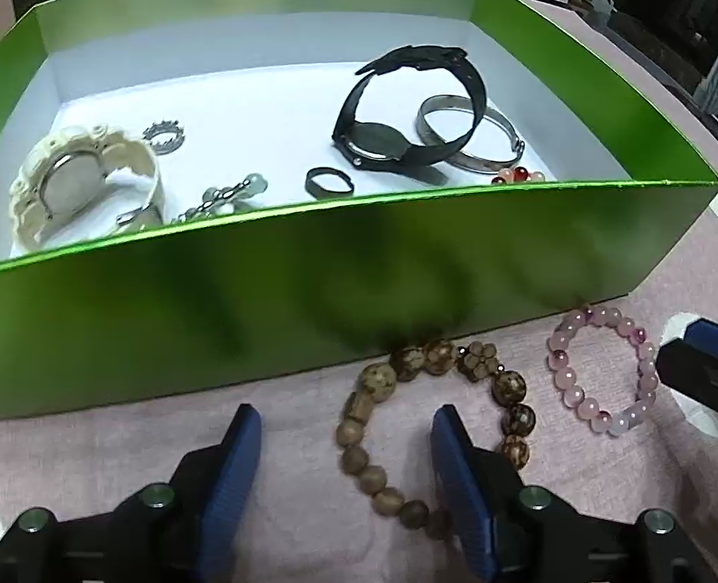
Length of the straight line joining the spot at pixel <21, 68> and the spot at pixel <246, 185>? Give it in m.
0.147m
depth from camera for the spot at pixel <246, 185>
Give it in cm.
15.3cm
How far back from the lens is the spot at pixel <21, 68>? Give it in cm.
14.7cm
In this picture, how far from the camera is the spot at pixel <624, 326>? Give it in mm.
163mm
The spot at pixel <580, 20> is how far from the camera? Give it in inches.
18.0in
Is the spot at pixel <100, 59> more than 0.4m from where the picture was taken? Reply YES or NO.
NO
